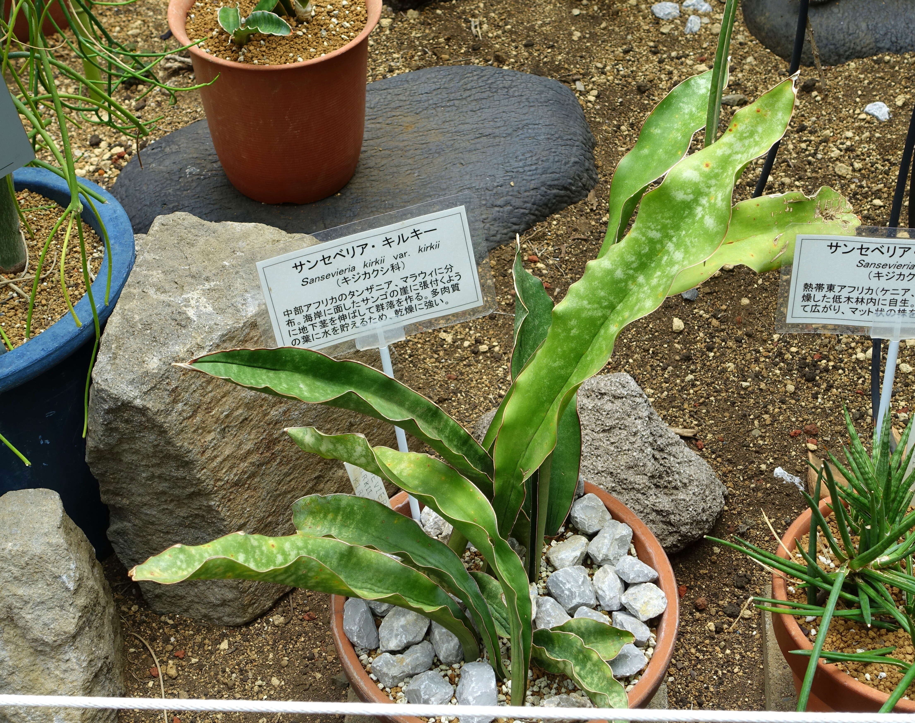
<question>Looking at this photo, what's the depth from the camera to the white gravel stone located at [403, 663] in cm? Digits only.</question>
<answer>100.5</answer>
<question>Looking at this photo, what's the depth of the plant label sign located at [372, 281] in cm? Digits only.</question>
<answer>101.3</answer>
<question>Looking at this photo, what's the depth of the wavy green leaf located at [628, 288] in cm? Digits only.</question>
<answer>89.0</answer>
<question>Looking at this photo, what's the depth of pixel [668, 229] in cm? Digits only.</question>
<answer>87.7</answer>
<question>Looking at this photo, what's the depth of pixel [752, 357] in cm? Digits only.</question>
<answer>143.6</answer>
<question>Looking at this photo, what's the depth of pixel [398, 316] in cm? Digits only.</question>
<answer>103.2</answer>
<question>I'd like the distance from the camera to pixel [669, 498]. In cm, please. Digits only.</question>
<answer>123.8</answer>
